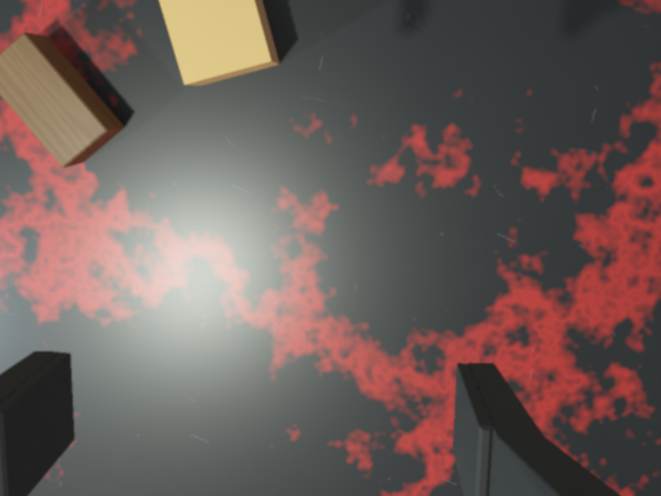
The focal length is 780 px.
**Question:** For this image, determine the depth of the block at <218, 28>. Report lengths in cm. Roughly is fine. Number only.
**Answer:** 38

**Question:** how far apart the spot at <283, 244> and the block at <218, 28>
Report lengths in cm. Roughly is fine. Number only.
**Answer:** 12

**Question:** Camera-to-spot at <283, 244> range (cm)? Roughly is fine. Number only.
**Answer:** 44

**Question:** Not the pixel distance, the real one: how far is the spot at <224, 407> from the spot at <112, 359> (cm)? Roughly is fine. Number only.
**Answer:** 7

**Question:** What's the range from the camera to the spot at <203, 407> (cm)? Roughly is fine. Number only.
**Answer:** 46

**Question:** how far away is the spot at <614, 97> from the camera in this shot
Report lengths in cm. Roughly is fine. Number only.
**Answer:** 42

